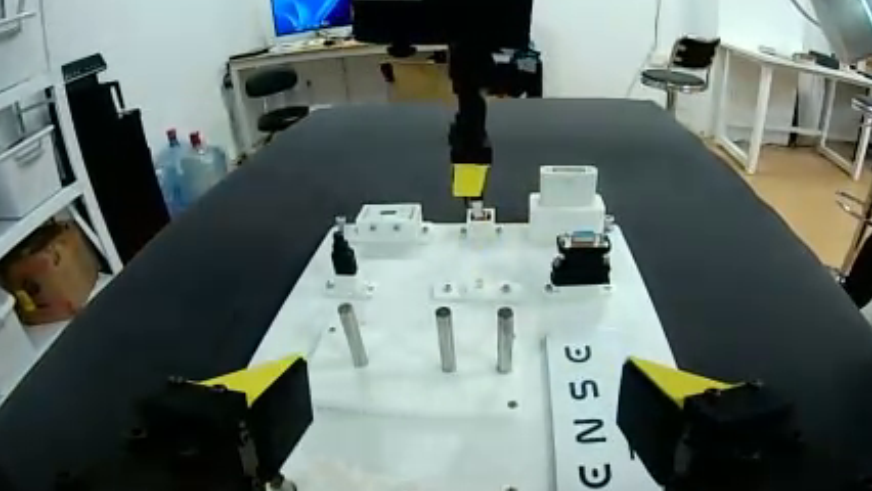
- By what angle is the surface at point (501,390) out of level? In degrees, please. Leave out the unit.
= 1
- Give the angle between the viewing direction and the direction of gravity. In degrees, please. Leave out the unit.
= 58
